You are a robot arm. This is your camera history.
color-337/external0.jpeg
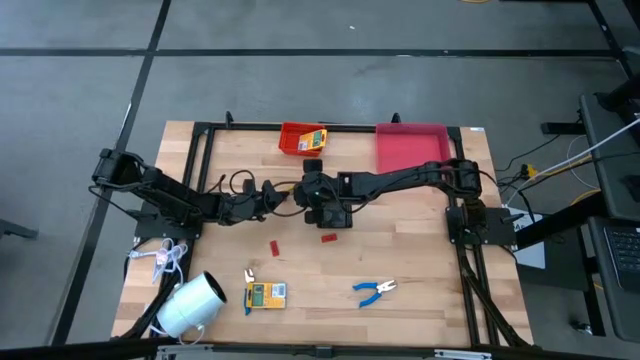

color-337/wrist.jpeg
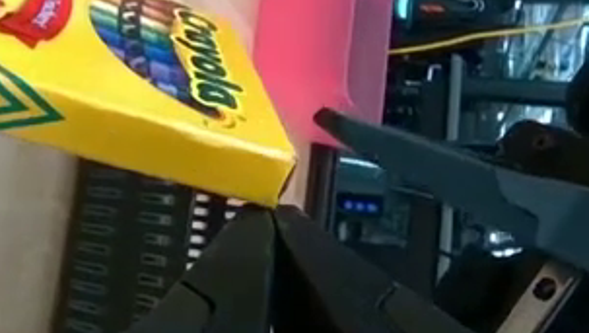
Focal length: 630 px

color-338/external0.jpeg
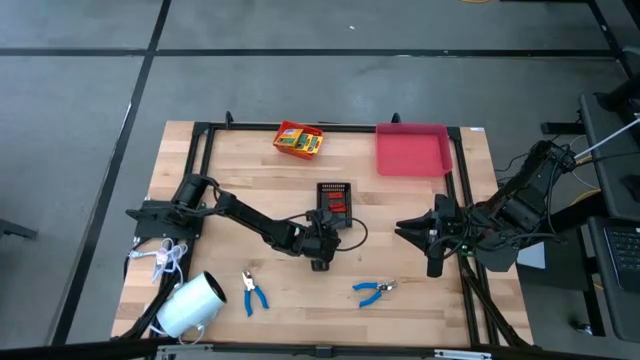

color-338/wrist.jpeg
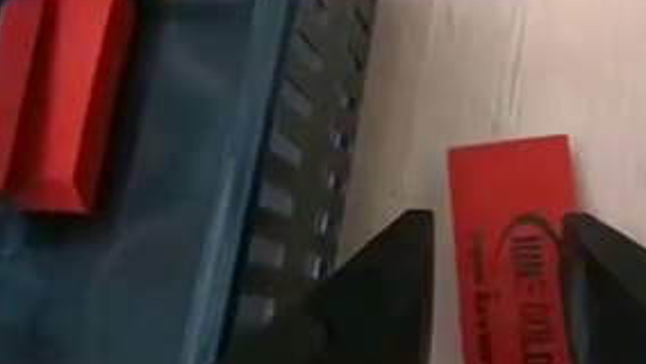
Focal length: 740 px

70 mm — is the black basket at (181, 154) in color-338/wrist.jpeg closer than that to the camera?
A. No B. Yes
A.
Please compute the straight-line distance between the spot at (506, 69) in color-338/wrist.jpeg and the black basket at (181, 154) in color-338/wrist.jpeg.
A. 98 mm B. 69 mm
B.
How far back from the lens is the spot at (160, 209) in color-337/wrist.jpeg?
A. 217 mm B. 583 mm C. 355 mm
A.
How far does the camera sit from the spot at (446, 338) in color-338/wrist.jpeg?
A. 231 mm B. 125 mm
B.
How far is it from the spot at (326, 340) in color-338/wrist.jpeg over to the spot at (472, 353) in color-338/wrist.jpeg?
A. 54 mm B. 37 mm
A.
